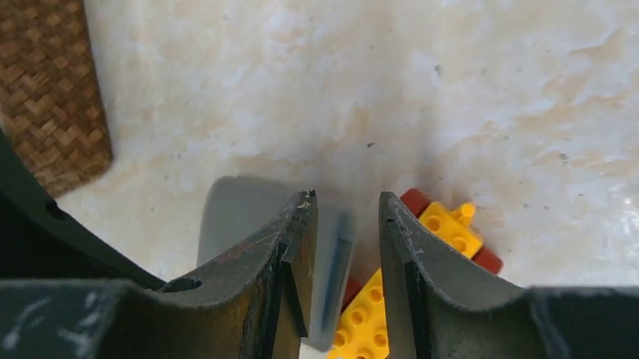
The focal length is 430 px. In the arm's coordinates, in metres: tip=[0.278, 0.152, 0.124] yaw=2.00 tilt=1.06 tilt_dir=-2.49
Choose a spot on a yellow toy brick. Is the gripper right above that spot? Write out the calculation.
Yellow toy brick: at (359, 342)
Spot straight below the gripper: (415, 202)
Gap right in the picture ~ -0.025 m
Gap up in the picture ~ -0.073 m
Picture right, in the arm's axes = (cos(yaw), sin(yaw)) = (cos(2.00), sin(2.00)) = (-0.416, 0.909)
Picture up, in the arm's axes = (-sin(yaw), cos(yaw)) = (-0.909, -0.416)
Move = gap right * picture right + gap up * picture up = -0.025 * (-0.416, 0.909) + (-0.073) * (-0.909, -0.416) = (0.077, 0.008) m
Target = tip + move = (0.278, 0.152) + (0.077, 0.008) = (0.355, 0.160) m
Distance to move = sqrt(0.077**2 + 0.008**2) = 0.077 m
Lined up (within 0.02 m)? 0.077 >= 0.02, so no
